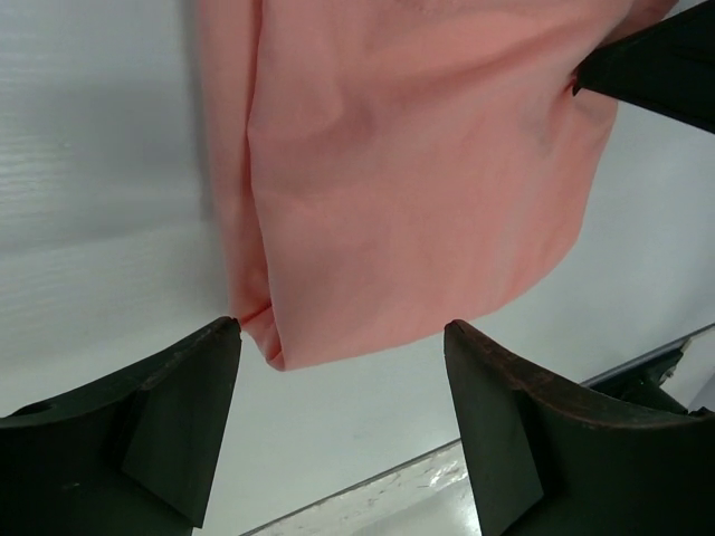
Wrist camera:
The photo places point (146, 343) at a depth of 20 centimeters.
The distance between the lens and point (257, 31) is 14 centimeters.
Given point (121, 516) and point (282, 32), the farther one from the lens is point (282, 32).
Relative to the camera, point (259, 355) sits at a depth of 24 centimeters.
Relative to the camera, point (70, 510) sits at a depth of 6 centimeters.
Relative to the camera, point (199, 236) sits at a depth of 18 centimeters.
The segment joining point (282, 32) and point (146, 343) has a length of 14 centimeters.
